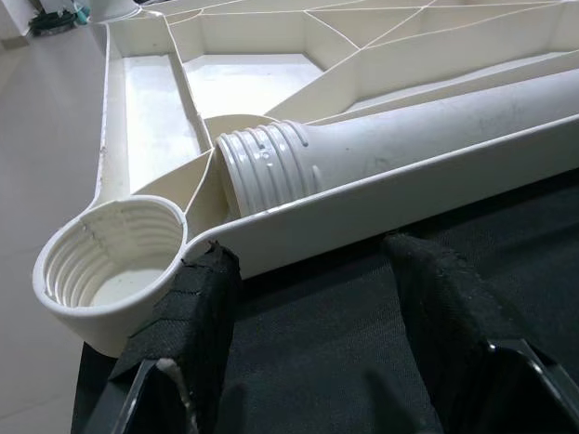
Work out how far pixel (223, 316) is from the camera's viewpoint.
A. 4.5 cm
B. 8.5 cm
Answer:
B
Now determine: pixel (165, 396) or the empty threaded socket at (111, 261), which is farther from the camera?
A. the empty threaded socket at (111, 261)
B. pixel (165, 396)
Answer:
A
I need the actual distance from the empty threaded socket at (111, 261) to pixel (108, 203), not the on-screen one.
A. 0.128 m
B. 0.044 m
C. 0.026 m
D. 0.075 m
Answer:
C
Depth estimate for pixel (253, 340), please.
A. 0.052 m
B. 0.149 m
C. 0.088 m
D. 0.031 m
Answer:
B
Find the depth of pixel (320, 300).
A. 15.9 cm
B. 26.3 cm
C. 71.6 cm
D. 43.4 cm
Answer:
A
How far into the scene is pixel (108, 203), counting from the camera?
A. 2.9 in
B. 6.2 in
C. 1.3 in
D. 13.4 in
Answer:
B
